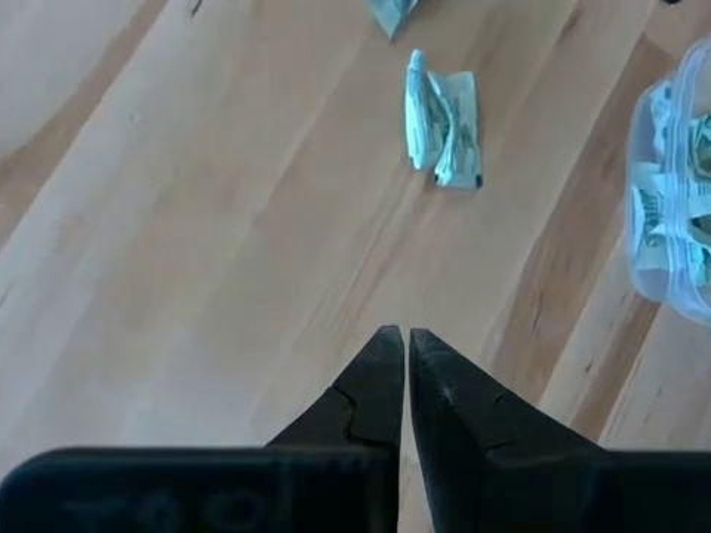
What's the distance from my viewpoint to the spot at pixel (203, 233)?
approx. 23.1 cm
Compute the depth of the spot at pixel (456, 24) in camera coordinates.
approx. 25.9 cm
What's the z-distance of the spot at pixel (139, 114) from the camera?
approx. 22.7 cm
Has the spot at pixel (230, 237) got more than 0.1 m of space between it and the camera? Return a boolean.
true
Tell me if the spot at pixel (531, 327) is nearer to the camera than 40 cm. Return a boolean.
true
